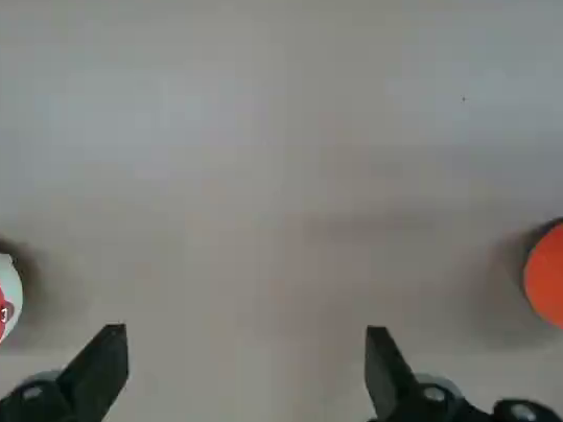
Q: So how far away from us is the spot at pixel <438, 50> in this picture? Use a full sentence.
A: Relative to the camera, the spot at pixel <438, 50> sits at a depth of 0.592 m.
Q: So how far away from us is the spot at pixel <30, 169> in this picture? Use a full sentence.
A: Relative to the camera, the spot at pixel <30, 169> sits at a depth of 0.606 m.
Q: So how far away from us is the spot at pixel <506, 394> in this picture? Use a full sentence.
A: Relative to the camera, the spot at pixel <506, 394> sits at a depth of 0.696 m.
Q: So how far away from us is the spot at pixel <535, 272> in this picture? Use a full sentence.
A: Relative to the camera, the spot at pixel <535, 272> sits at a depth of 0.620 m.
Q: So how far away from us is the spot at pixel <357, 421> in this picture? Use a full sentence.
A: Relative to the camera, the spot at pixel <357, 421> sits at a depth of 0.696 m.
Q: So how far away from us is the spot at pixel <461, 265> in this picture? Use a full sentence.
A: Relative to the camera, the spot at pixel <461, 265> sits at a depth of 0.653 m.
